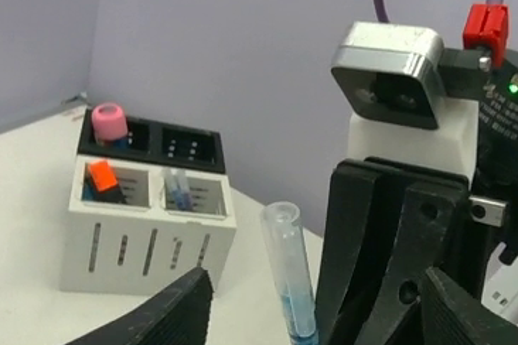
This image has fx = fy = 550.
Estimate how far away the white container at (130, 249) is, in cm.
61.7
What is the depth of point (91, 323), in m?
0.64
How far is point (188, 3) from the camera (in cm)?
90.4
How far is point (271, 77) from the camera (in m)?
0.90
